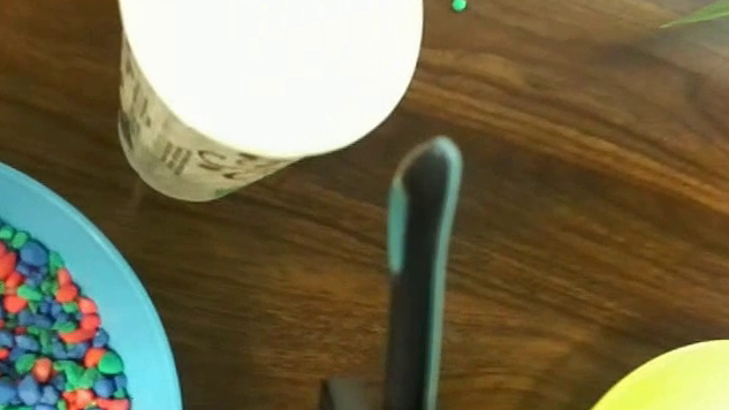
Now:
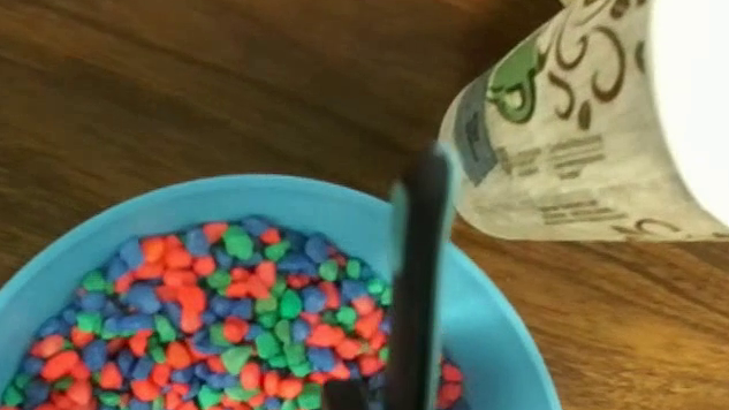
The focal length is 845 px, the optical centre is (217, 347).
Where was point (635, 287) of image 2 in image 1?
[326, 239]
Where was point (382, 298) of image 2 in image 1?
[13, 243]
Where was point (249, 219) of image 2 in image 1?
out of view
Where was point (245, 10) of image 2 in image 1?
out of view
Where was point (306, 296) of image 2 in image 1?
out of view
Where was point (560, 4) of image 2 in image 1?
out of view
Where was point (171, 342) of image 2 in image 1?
out of view
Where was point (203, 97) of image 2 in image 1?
out of view
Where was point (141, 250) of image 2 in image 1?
out of view
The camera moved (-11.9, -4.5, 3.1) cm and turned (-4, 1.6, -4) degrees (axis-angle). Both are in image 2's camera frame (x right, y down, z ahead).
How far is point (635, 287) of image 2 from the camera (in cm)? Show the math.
Same point in image 1: (326, 239)
Lens distortion: small
With the camera's turn undone = (326, 239) rotated by (4, -1.6, 4) degrees = (313, 186)
Shift in x = 313 - 635 = -322 px
Pixels from centre = 313 - 217 = 96 px
Depth = (focal length · move right - pixels from centre · move ahead) / shift = (845 · (-11.9) - 96 · 3.1) / (-322) = (-10055.5 - 297.6) / (-322) = -10353.1 / (-322) = 32.2 cm
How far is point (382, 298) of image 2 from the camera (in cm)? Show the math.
Same point in image 1: (13, 243)
Lens distortion: small
With the camera's turn undone = (13, 243) rotated by (4, -1.6, 4) degrees = (-5, 166)
Shift in x = -5 - 382 = -387 px
Pixels from centre = -5 - 217 = -222 px
Depth = (focal length · move right - pixels from centre · move ahead) / shift = (845 · (-11.9) - (-222) · 3.1) / (-387) = (-10055.5 - (-688.2)) / (-387) = -9367.3 / (-387) = 24.2 cm
